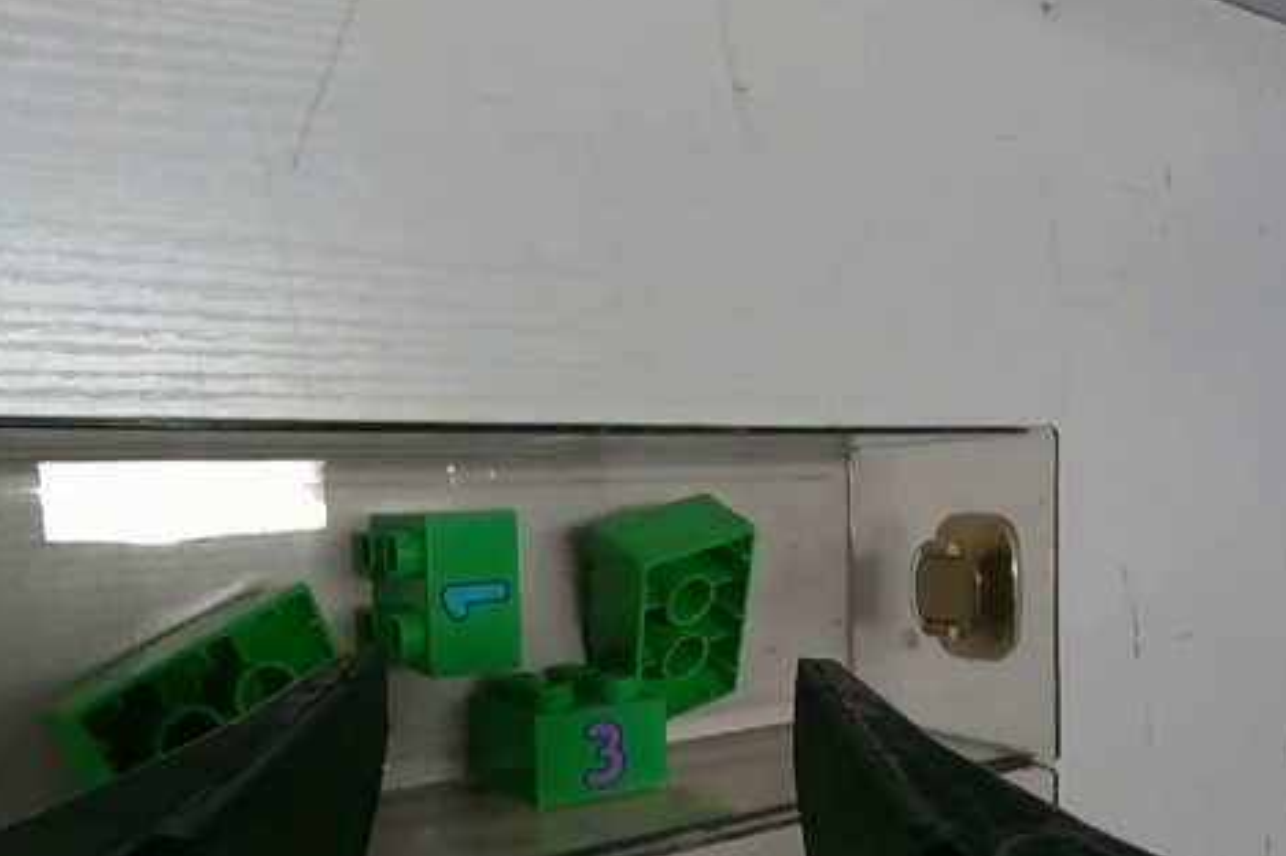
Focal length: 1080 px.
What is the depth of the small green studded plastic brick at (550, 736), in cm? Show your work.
True size ~ 4.3 cm
Opposite edges: (471, 740), (663, 731)
Size in the image = sqrt((663 - 471)**2 + (740 - 731)**2) = 192 px
Distance = focal length * true size / size in the image = 1080 * 4.3 / 192 = 24.2 cm
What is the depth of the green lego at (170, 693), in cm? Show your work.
True size ~ 4.9 cm
Opposite edges: (63, 753), (319, 611)
Size in the image = sqrt((319 - 63)**2 + (753 - 611)**2) = 293 px
Distance = focal length * true size / size in the image = 1080 * 4.9 / 293 = 18.1 cm
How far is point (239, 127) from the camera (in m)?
0.212
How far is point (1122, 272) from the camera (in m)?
0.366
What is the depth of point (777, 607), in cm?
29.1
